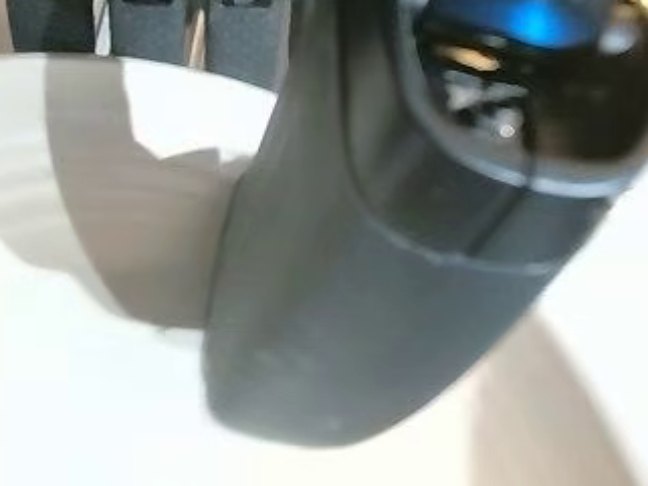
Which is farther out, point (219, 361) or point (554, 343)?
point (554, 343)
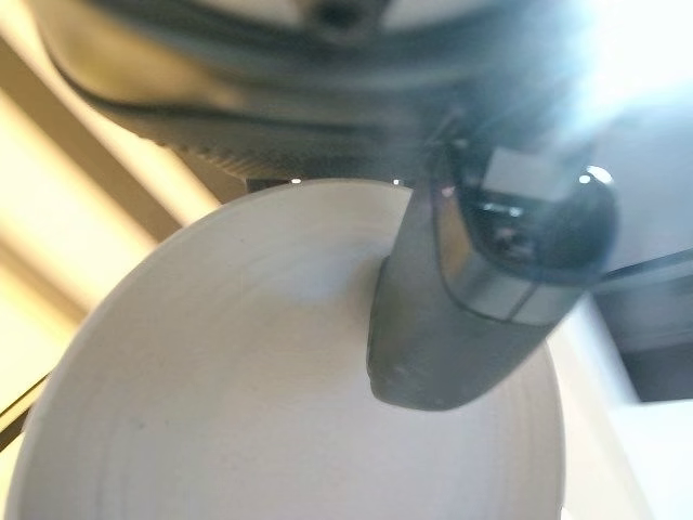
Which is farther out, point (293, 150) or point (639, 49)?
point (639, 49)
